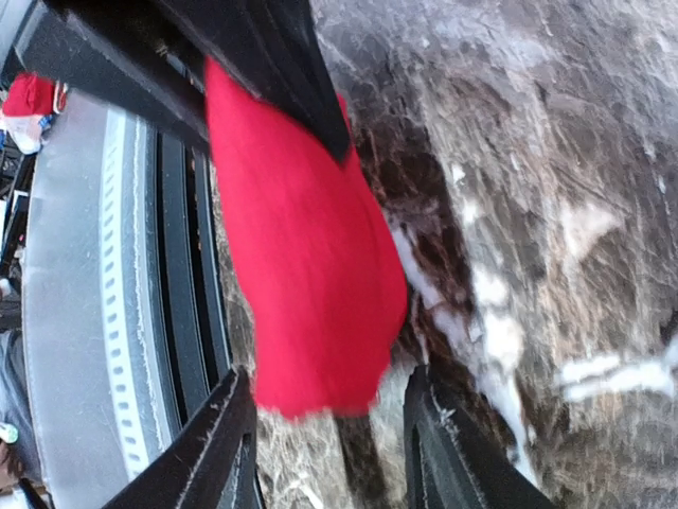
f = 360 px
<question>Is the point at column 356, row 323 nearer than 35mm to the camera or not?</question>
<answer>no</answer>
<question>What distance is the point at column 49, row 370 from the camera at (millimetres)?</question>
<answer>297mm</answer>
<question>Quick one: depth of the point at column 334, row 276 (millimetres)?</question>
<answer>63mm</answer>
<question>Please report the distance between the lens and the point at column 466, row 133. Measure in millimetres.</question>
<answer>92mm</answer>
